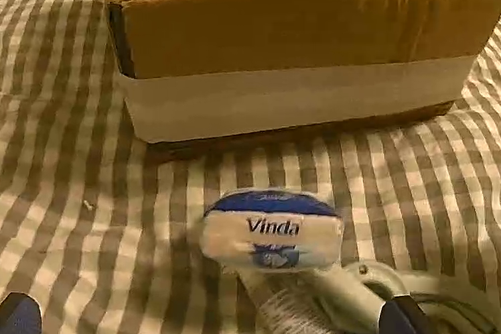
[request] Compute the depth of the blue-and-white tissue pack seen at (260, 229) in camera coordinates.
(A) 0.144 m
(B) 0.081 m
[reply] A
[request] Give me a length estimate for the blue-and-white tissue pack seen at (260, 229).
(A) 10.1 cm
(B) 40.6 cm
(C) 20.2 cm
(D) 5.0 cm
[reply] D
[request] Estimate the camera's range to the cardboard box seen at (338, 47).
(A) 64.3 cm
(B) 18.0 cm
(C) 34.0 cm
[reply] B
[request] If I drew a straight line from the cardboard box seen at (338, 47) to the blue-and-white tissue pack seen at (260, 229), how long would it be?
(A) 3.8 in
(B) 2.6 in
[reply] A
